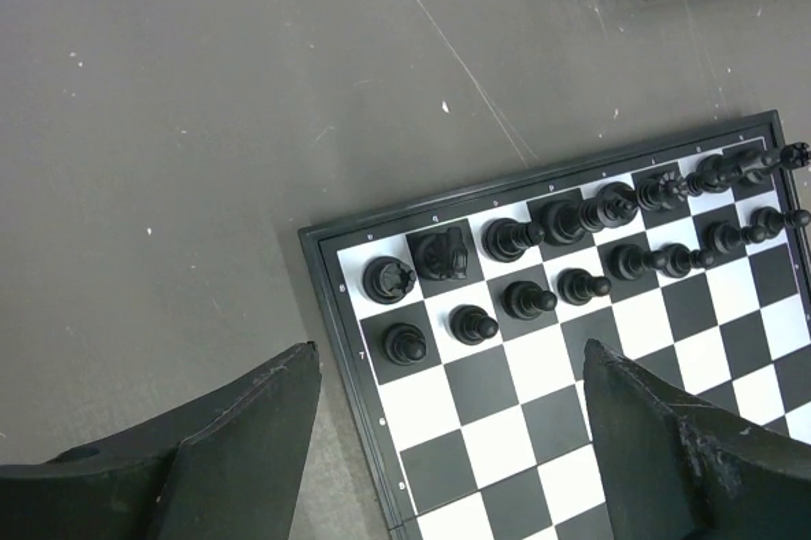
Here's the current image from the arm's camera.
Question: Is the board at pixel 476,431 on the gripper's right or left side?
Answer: Looks like right.

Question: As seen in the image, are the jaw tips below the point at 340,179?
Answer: Yes.

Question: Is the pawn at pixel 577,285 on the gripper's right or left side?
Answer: Looks like right.

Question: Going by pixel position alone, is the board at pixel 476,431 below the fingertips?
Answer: Yes.

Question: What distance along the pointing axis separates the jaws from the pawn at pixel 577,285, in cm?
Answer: 10.8cm forward.

